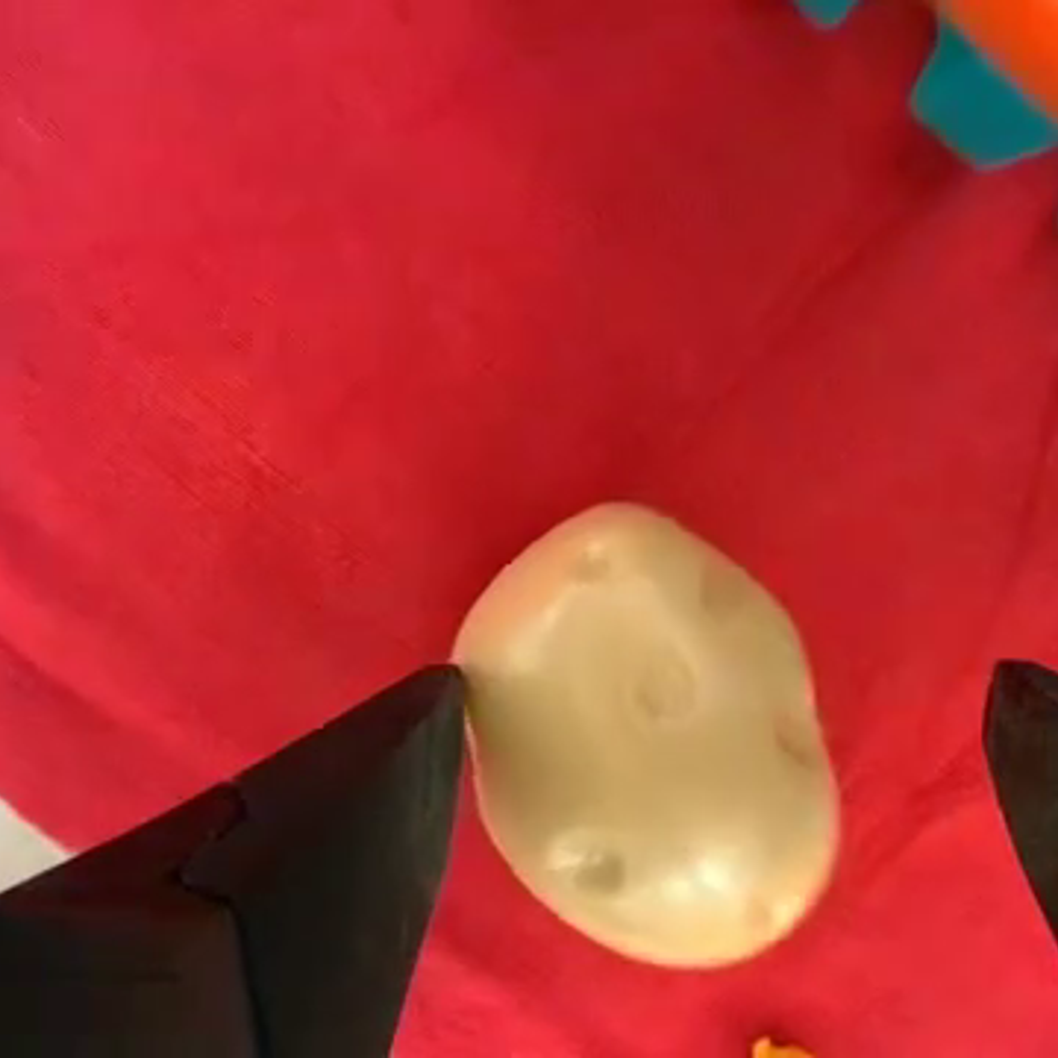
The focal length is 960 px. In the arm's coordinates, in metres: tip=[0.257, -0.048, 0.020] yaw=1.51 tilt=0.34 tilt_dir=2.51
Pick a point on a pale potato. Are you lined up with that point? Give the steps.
Pale potato: pixel (650, 733)
Where the gripper would land: (702, 705)
Gap right in the picture: about -0.007 m
Gap up in the picture: about -0.002 m
Picture right, in the arm's axes = (cos(yaw), sin(yaw)) = (cos(1.51), sin(1.51)) = (0.061, 0.998)
Picture up, in the arm's axes = (-sin(yaw), cos(yaw)) = (-0.998, 0.061)
Move = gap right * picture right + gap up * picture up = -0.007 * (0.061, 0.998) + (-0.002) * (-0.998, 0.061) = (0.002, -0.007) m
New position = tip + move = (0.257, -0.048) + (0.002, -0.007) = (0.259, -0.055) m
Distance to move = sqrt(0.002^2 + (-0.007)^2) = 0.007 m
Lined up (within 0.02 m)? 0.007 < 0.02, so yes
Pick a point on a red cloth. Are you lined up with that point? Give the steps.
Red cloth: pixel (107, 351)
Where the gripper would land: (702, 705)
Gap right in the picture: about -0.070 m
Gap up in the picture: about 0.042 m
Picture right, in the arm's axes = (cos(yaw), sin(yaw)) = (cos(1.51), sin(1.51)) = (0.061, 0.998)
Picture up, in the arm's axes = (-sin(yaw), cos(yaw)) = (-0.998, 0.061)
Move = gap right * picture right + gap up * picture up = -0.070 * (0.061, 0.998) + 0.042 * (-0.998, 0.061) = (-0.046, -0.067) m
New position = tip + move = (0.257, -0.048) + (-0.046, -0.067) = (0.211, -0.115) m
Distance to move = sqrt((-0.046)^2 + (-0.067)^2) = 0.081 m
Lined up (within 0.02 m)? 0.081 >= 0.02, so no
